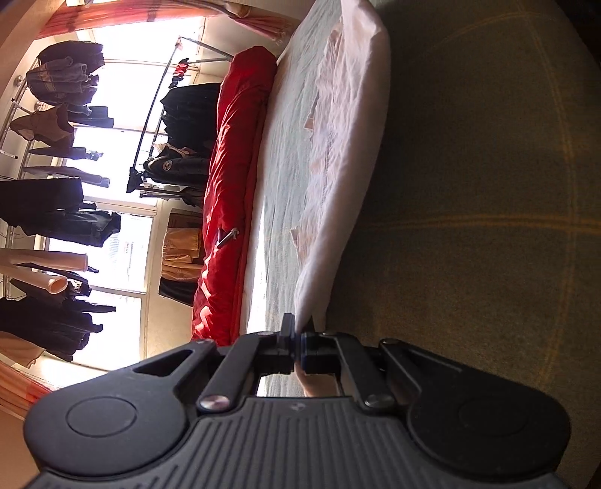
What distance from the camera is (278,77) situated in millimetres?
841

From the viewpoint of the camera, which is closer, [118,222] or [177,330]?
[118,222]

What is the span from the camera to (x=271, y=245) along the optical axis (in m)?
0.58

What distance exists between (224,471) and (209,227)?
1.05 m

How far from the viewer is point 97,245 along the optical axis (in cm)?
168.7

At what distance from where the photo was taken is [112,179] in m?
2.18

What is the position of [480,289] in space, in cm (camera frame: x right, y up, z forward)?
(10.3, -2.0, 13.6)

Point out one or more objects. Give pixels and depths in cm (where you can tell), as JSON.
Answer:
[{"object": "green plaid bed cover", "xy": [488, 187], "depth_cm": 13.7}, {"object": "white garment", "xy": [338, 158]}, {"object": "red puffy quilt", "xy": [233, 196], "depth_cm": 87.5}]

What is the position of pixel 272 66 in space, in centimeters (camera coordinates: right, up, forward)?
(-9.8, 71.5, 90.2)

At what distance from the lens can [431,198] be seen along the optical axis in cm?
18.3

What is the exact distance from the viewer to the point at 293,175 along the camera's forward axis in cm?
49.7

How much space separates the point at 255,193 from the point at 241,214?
8.5cm

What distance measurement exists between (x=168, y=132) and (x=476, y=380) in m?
2.53

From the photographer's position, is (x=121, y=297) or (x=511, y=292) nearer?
(x=511, y=292)

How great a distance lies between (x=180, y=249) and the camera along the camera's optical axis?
179.9 cm

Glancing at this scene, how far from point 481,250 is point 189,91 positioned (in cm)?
201.2

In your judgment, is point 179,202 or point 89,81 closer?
point 89,81

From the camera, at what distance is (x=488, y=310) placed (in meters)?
0.13
